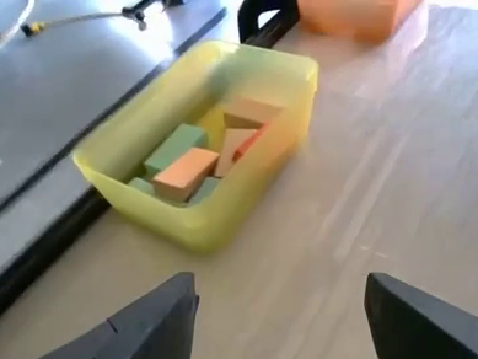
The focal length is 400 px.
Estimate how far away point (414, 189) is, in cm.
31.9
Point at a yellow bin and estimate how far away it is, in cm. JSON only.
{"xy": [221, 71], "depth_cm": 39.4}
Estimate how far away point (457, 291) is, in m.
0.26
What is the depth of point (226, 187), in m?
0.27
